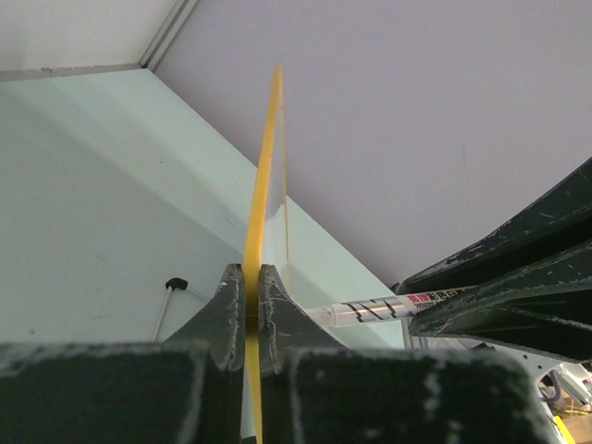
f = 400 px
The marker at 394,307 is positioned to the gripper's right.
